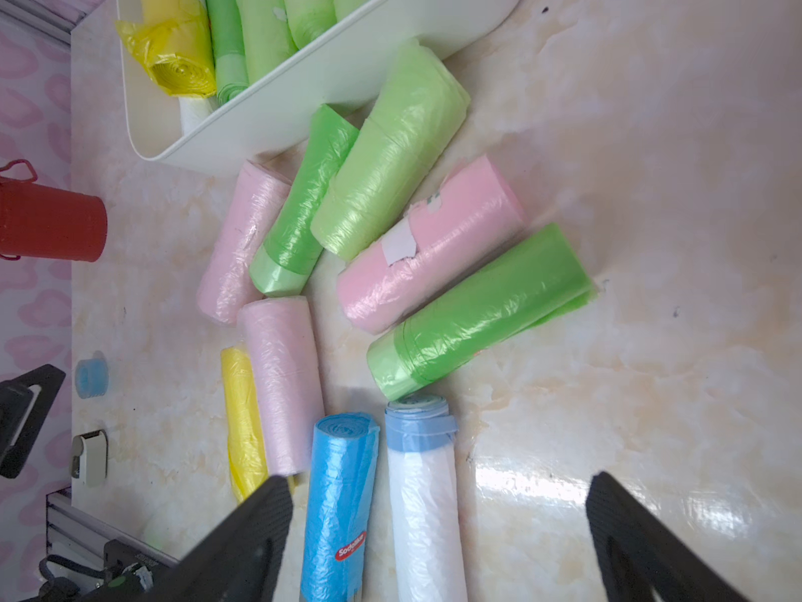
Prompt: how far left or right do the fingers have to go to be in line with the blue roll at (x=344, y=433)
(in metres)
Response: 0.067 m left.

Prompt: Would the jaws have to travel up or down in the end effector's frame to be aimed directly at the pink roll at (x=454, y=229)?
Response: Up.

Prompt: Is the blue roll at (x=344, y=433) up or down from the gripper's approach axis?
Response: Down.

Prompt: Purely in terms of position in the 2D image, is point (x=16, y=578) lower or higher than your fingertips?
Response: Lower.

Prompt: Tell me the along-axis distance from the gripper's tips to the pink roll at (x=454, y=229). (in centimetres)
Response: 13.4 cm.

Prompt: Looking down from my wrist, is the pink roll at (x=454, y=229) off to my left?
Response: No.

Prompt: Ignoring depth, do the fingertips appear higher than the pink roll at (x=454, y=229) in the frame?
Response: No.

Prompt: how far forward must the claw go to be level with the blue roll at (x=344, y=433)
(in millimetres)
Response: 123 mm.

